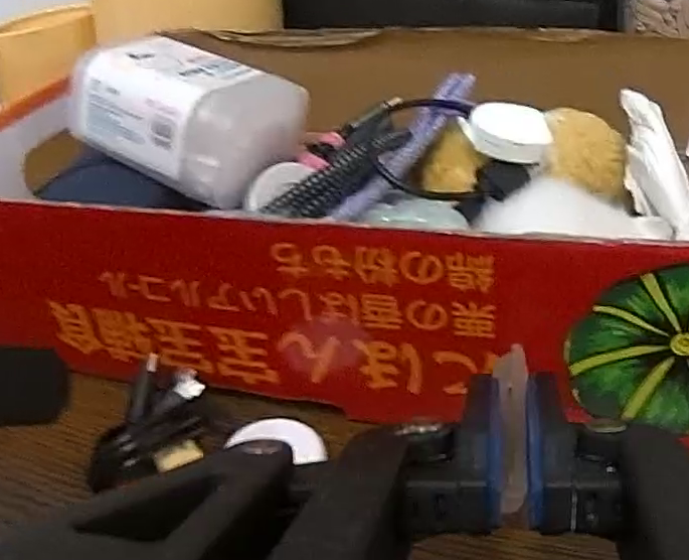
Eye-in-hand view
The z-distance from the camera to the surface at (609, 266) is 17 centimetres.
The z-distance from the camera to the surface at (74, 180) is 30 centimetres.
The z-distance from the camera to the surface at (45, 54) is 50 centimetres.
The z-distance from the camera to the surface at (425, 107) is 27 centimetres.
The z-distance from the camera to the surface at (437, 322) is 20 centimetres.
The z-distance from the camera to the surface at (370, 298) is 20 centimetres.
